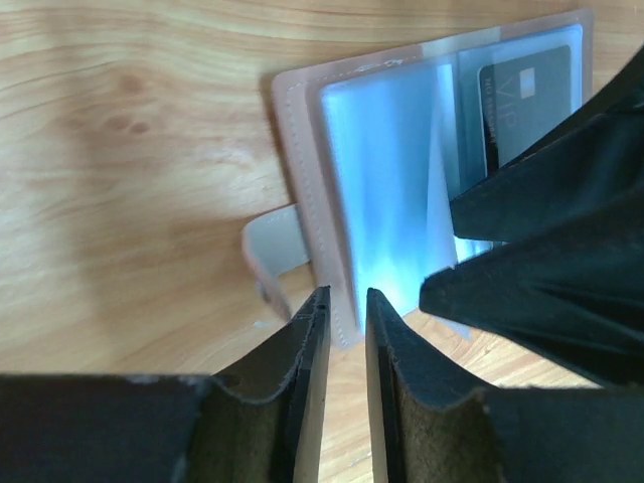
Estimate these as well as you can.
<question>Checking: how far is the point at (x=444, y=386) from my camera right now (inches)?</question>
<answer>2.8 in</answer>
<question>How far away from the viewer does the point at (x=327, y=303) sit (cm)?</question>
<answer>12.9 cm</answer>
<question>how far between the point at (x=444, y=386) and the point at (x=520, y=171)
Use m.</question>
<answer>0.107 m</answer>
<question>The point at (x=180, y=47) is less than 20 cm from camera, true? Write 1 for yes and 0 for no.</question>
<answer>1</answer>
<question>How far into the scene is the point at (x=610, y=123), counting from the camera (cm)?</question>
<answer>13.0 cm</answer>
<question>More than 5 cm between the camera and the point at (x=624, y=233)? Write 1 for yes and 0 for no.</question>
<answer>1</answer>
